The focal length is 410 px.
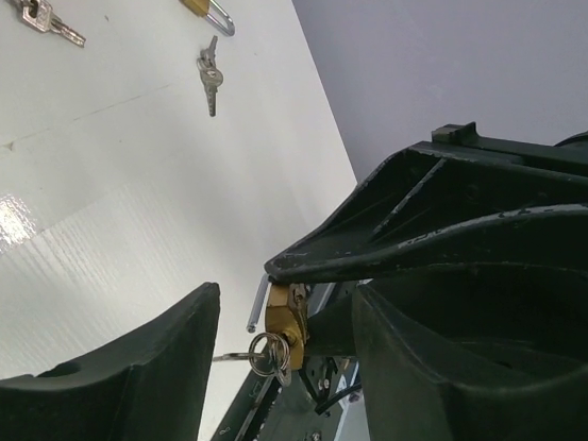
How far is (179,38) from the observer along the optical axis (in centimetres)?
36.0

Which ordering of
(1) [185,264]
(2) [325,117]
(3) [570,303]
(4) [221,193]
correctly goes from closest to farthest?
1. (3) [570,303]
2. (1) [185,264]
3. (4) [221,193]
4. (2) [325,117]

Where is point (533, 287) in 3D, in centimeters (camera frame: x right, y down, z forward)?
(8.8, 2.5, 15.0)

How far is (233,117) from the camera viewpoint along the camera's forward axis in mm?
410

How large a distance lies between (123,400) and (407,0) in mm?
652

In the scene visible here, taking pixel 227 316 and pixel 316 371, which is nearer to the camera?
pixel 227 316

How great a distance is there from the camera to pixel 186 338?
105 mm

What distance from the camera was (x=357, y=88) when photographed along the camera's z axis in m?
0.672

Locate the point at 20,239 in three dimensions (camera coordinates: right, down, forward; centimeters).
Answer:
(-14.4, 1.0, 21.5)

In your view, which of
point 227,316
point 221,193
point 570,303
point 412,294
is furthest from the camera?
point 221,193

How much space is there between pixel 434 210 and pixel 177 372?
0.106 metres

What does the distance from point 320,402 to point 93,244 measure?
297mm

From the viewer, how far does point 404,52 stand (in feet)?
2.048

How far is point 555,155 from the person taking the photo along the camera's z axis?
0.142 meters

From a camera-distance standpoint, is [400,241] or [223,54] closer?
[400,241]

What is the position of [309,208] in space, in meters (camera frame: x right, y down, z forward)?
(0.020, -0.014, 0.518)

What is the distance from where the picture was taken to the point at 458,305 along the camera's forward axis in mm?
160

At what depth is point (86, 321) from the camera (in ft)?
0.778

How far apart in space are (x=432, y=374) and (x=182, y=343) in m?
0.061

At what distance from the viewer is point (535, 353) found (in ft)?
0.446

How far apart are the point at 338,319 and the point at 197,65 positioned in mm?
293

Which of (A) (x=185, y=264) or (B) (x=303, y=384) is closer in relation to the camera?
(A) (x=185, y=264)

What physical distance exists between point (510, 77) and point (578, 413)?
660 millimetres
